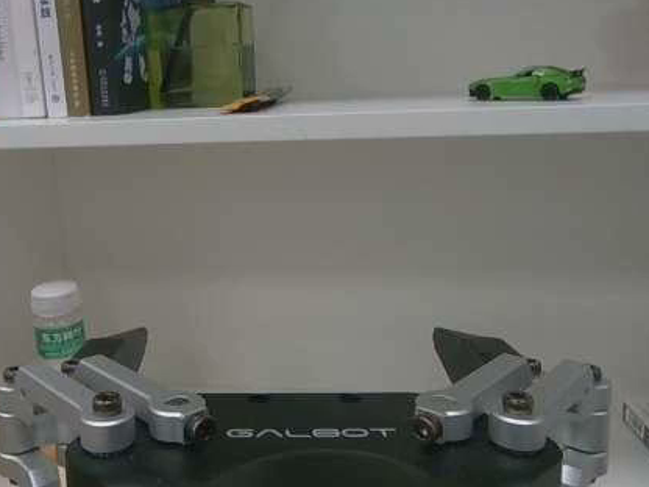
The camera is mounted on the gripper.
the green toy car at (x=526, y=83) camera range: 0.46 m
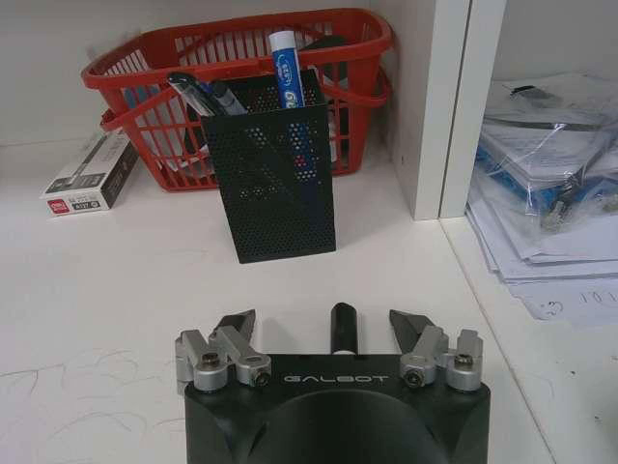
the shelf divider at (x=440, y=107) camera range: 0.24 m
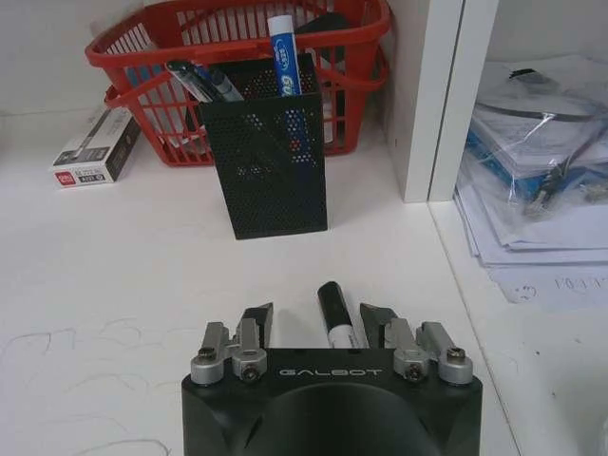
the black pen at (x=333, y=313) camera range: 0.22 m
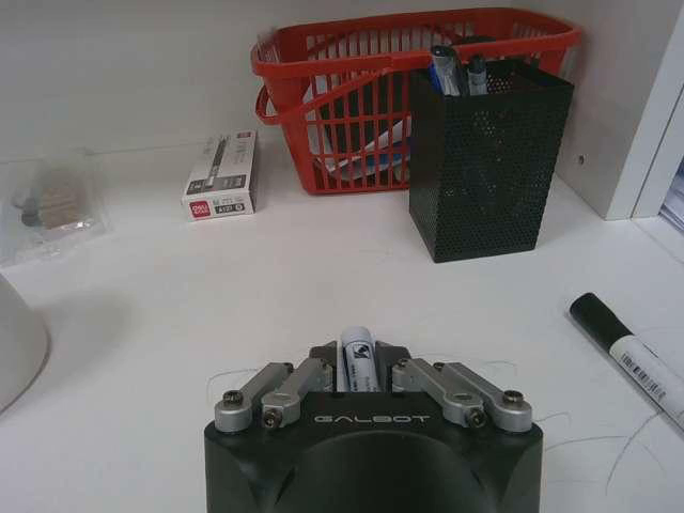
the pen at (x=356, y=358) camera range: 0.21 m
